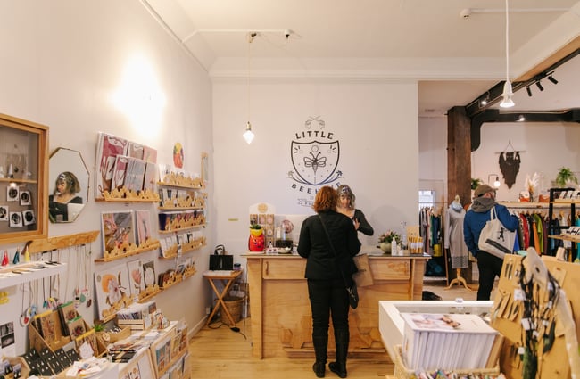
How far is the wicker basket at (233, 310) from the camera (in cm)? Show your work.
Edge pixels: (227, 295), (227, 325)
Physical span ≈ 37.3 cm
Span in pixels = 325 - 295 = 30 px
Focal length ≈ 370 px
Depth = focal length × physical span / span in pixels = 370 × 37.3 / 30 = 460.0 cm
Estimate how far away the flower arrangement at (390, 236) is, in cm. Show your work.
Edge pixels: (379, 237), (401, 237)
Physical span ≈ 22.1 cm
Span in pixels = 401 - 379 = 22 px
Depth = focal length × physical span / span in pixels = 370 × 22.1 / 22 = 371.7 cm
